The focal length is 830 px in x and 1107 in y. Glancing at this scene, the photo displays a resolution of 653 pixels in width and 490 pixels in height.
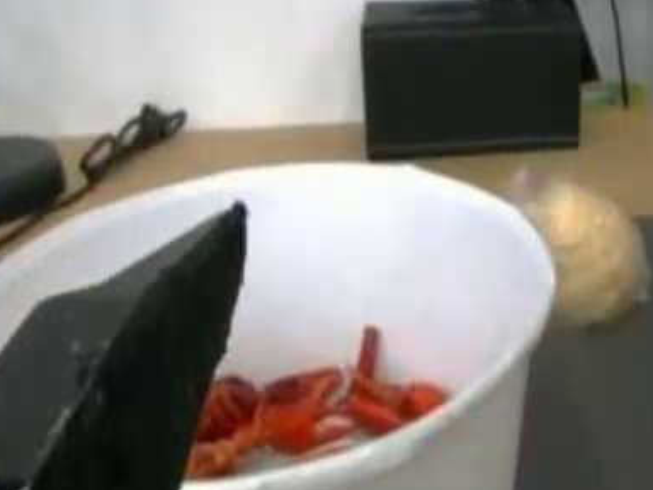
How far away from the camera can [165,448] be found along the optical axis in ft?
0.352

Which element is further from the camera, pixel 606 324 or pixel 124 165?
pixel 124 165

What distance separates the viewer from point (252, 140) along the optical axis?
34.33 inches

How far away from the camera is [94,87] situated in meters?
0.927

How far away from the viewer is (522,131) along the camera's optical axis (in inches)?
29.61

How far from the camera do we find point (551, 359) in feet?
1.487

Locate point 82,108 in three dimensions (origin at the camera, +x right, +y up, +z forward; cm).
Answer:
(-24.8, 10.8, 93.4)

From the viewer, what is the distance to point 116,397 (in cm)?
9.6

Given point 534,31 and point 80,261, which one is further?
point 534,31

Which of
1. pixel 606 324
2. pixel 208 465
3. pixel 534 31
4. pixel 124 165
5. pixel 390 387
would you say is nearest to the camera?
pixel 208 465

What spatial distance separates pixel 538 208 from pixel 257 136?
452 millimetres

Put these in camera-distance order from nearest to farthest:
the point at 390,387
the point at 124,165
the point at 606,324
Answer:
the point at 390,387, the point at 606,324, the point at 124,165

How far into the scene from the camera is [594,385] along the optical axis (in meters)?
0.429

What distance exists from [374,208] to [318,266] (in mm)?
38

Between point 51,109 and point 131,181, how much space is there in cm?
18.2

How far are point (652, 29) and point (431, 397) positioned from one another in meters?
2.946

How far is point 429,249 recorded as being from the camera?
409 mm

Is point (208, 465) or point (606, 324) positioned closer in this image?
point (208, 465)

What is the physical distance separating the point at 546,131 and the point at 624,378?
1.146 feet

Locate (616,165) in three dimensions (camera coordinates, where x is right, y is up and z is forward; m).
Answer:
(0.261, 0.054, 0.707)

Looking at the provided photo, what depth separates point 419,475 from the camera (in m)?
0.252

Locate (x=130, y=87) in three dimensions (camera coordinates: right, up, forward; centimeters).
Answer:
(-19.7, 12.4, 92.1)

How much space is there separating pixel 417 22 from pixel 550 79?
0.418ft
